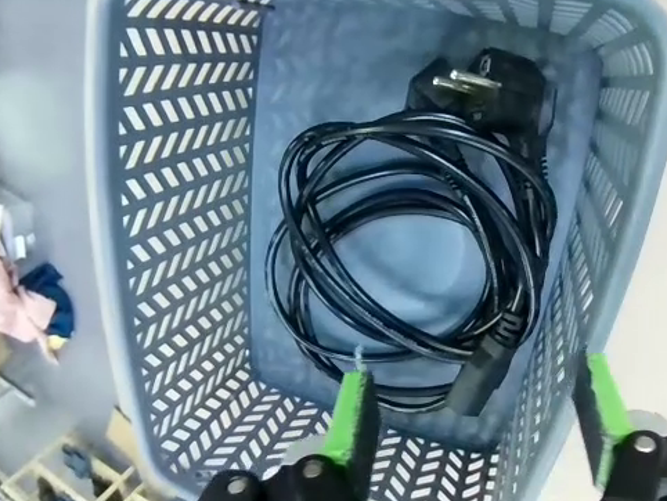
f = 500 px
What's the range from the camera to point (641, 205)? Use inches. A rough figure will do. 5 in.
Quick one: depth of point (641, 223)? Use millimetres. 132 mm.
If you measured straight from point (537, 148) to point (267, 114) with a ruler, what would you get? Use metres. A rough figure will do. 0.16 m.
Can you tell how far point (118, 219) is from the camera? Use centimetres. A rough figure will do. 23 cm.
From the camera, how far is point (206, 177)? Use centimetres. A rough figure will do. 29 cm.
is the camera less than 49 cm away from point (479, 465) Yep.
